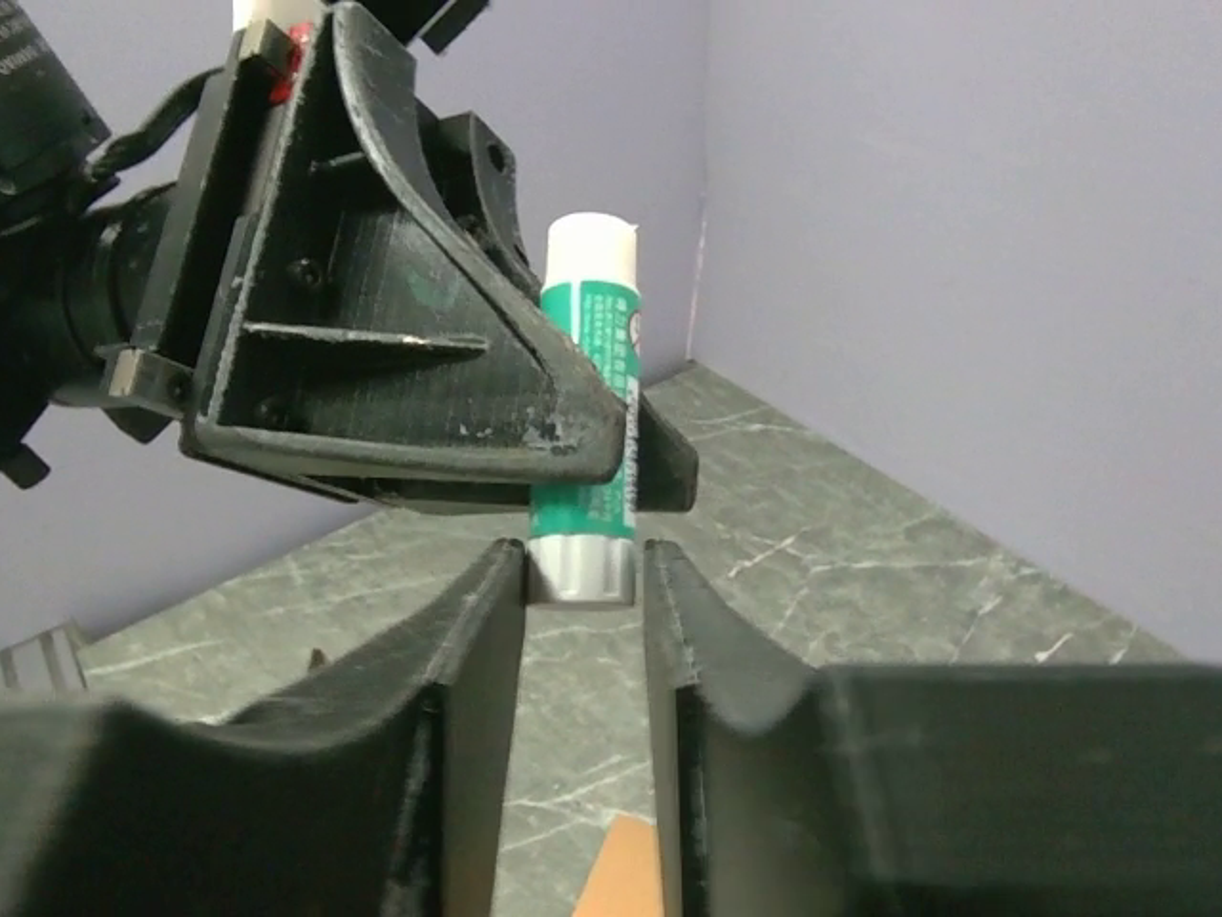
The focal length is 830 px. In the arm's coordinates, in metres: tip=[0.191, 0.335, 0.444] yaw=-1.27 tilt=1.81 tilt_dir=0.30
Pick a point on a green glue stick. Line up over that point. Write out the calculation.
Green glue stick: pixel (583, 514)
Going straight down, the gripper lands at: (586, 558)
Offset right in the image ≈ 0.000 m
Offset up in the image ≈ 0.000 m
Image right, in the arm's axes = (cos(yaw), sin(yaw)) = (cos(-1.27), sin(-1.27)) = (0.296, -0.955)
Image up, in the arm's axes = (-sin(yaw), cos(yaw)) = (0.955, 0.296)
Move = offset right × image right + offset up × image up = 0.000 × (0.296, -0.955) + 0.000 × (0.955, 0.296) = (0.000, 0.000) m
Goal = tip + move = (0.191, 0.335) + (0.000, 0.000) = (0.191, 0.335) m
Distance to move = √(0.000² + 0.000²) = 0.000 m
Lined up already (within 0.02 m)? 0.000 < 0.02, so yes
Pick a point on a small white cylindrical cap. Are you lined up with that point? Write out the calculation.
Small white cylindrical cap: pixel (589, 239)
Going straight down, the gripper lands at: (586, 558)
Offset right in the image ≈ 0.001 m
Offset up in the image ≈ 0.041 m
Image right, in the arm's axes = (cos(yaw), sin(yaw)) = (cos(-1.27), sin(-1.27)) = (0.296, -0.955)
Image up, in the arm's axes = (-sin(yaw), cos(yaw)) = (0.955, 0.296)
Move = offset right × image right + offset up × image up = 0.001 × (0.296, -0.955) + 0.041 × (0.955, 0.296) = (0.039, 0.011) m
Goal = tip + move = (0.191, 0.335) + (0.039, 0.011) = (0.230, 0.346) m
Distance to move = √(0.039² + 0.011²) = 0.041 m
Lined up (within 0.02 m)? 0.041 ≥ 0.02, so no
